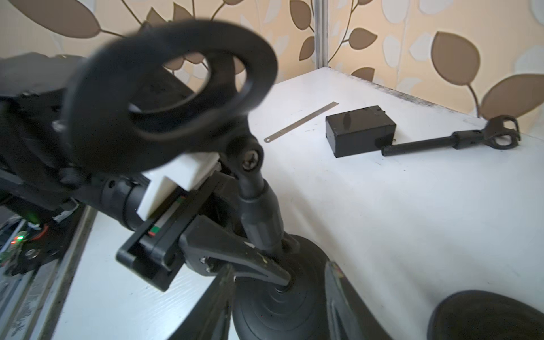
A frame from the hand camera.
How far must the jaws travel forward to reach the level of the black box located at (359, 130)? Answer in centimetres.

24.6 cm along the approach axis.

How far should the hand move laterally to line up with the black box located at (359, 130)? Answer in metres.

Roughly 0.136 m right.

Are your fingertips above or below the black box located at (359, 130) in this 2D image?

In the 2D image, the fingertips are below the black box located at (359, 130).

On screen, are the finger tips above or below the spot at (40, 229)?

The finger tips appear below the spot at (40, 229) in the 2D image.

